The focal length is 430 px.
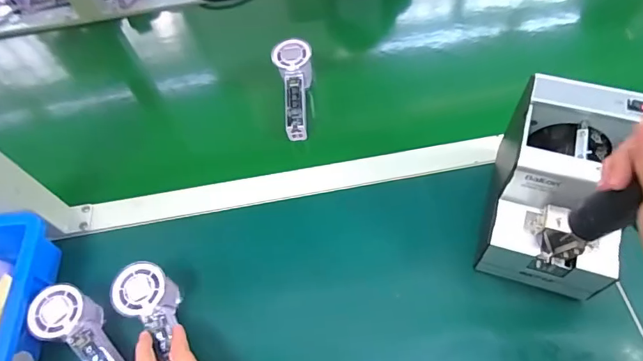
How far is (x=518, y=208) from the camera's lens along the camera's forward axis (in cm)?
44.1

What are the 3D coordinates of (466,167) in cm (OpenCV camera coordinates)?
(20.1, -1.8, 58.1)

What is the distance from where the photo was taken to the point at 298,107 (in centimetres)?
62.1

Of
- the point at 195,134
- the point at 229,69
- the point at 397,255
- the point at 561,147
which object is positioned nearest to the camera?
the point at 561,147

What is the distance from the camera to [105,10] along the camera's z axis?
2.715 ft

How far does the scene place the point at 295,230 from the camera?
1.885 ft

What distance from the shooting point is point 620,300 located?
46.3 centimetres

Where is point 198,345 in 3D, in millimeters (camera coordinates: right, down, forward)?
(-135, 183, 465)

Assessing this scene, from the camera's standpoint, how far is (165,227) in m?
0.559

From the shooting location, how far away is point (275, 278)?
0.532m

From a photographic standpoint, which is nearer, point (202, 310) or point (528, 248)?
point (528, 248)

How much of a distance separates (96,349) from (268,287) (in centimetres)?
19.2

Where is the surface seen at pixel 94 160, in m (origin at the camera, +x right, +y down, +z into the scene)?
(-0.455, -0.037, 0.889)

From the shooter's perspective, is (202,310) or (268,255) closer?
(202,310)

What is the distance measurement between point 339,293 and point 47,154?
630 millimetres

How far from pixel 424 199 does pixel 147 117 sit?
0.726m

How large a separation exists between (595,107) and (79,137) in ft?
2.930

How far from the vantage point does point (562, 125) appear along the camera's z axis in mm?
464

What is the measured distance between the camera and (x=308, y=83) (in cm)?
68.9

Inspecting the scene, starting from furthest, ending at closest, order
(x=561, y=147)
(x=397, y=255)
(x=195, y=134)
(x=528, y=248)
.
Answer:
1. (x=195, y=134)
2. (x=397, y=255)
3. (x=561, y=147)
4. (x=528, y=248)

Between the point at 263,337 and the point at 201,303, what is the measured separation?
8.4 centimetres

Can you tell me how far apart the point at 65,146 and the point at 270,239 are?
1.757ft

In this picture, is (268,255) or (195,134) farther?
(195,134)
